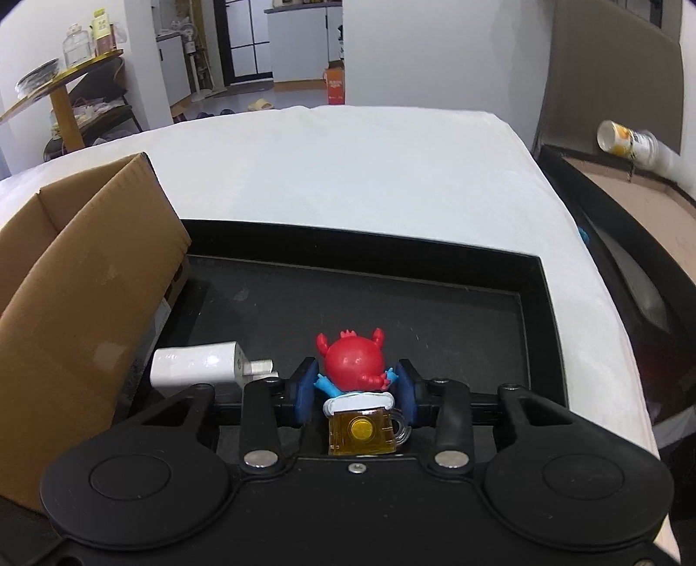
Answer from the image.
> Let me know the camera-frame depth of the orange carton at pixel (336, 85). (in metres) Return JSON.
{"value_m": 1.732}
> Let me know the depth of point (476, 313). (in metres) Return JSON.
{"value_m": 0.185}
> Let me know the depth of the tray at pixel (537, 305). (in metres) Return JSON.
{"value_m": 0.164}
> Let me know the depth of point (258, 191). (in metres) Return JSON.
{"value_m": 0.294}
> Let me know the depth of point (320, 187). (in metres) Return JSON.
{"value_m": 0.292}
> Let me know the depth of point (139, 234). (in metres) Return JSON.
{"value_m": 0.144}
